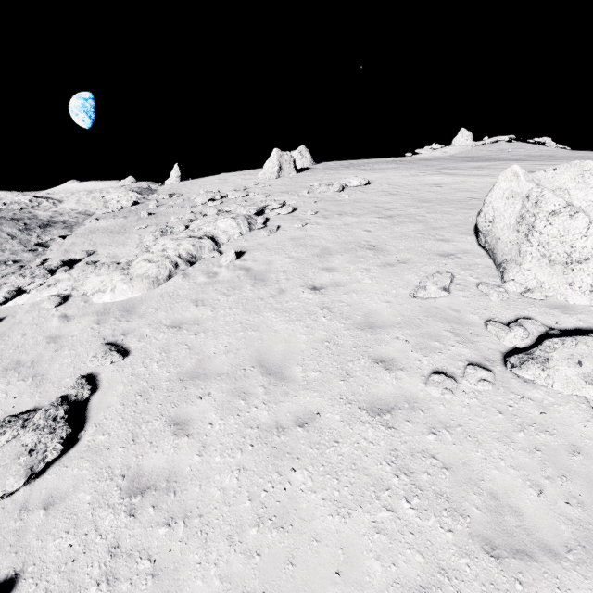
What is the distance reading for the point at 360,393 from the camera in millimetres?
5570

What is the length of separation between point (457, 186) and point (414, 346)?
1307cm

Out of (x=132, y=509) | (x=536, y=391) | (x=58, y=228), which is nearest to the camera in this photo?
(x=132, y=509)

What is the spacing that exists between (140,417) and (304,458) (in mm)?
3398

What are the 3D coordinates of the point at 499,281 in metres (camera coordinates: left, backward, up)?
(-5.32, -7.75, 0.40)

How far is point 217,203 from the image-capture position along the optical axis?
19.2 meters

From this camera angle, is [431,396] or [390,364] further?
[390,364]

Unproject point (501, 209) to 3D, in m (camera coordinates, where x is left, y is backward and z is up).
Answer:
(-5.29, -7.64, 2.23)

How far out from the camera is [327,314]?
7668mm

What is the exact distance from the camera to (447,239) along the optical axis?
33.4ft

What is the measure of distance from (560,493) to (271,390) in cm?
453

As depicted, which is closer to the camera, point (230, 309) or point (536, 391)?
point (536, 391)

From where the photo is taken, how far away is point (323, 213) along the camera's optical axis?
47.9ft

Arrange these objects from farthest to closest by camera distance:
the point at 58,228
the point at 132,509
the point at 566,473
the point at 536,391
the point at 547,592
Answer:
the point at 58,228 > the point at 536,391 > the point at 132,509 > the point at 566,473 > the point at 547,592

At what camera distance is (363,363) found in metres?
6.15

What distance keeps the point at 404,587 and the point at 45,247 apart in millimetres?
20405

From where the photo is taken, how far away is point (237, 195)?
66.9 feet

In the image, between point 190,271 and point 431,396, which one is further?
point 190,271

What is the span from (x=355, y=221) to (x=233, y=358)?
869 centimetres

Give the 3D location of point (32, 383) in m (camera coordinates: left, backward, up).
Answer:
(6.33, -7.12, -2.08)

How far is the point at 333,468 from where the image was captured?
4562mm

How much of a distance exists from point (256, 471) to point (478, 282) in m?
7.06

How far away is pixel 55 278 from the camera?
12.0 meters
